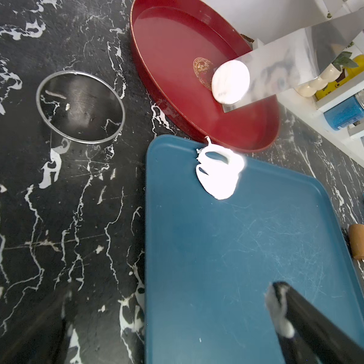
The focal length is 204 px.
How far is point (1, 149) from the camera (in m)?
0.17
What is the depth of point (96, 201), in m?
0.19
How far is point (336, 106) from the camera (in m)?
0.54
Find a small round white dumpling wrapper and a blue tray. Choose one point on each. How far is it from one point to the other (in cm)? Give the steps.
Small round white dumpling wrapper: at (231, 82), depth ≈ 32.6 cm
Blue tray: at (237, 252), depth ≈ 24.4 cm
Offset in the image plane ≈ 22.7 cm
Depth offset = 32.6 - 24.4 = 8.2 cm
Total distance = sqrt(offset in the image plane^2 + depth offset^2) = sqrt(22.7^2 + 8.2^2) = 24.1 cm
